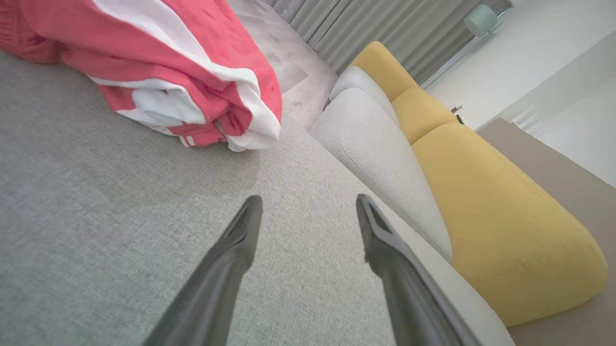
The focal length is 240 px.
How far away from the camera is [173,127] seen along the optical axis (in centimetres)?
17.9

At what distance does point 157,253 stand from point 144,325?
39mm

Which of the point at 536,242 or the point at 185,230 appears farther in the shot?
the point at 536,242

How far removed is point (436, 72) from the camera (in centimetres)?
321.1

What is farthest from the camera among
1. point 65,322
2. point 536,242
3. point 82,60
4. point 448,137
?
point 448,137

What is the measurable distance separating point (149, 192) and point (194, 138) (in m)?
0.055

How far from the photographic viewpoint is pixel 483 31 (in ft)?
8.153

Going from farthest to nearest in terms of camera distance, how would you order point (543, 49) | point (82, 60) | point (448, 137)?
point (543, 49)
point (448, 137)
point (82, 60)

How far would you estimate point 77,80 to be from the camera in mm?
170

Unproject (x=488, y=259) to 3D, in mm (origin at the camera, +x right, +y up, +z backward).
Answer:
(573, -243, -731)

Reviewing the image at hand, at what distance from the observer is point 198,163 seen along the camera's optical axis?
19.9cm

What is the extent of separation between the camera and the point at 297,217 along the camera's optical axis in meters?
0.240

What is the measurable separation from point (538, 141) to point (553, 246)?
94.2cm

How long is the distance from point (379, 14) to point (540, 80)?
2.198 meters

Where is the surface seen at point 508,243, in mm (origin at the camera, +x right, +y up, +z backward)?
(627, -191, -715)

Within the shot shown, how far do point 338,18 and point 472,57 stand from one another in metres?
1.727

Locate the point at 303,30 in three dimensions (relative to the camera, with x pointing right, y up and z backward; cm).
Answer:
(-6.5, 210.7, -321.2)

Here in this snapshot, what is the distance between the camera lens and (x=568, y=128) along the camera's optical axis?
4.650ft

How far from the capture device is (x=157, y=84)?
5.44 inches

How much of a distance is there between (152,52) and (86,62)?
5.4 cm

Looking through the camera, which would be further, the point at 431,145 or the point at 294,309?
the point at 431,145

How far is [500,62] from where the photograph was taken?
2063 mm
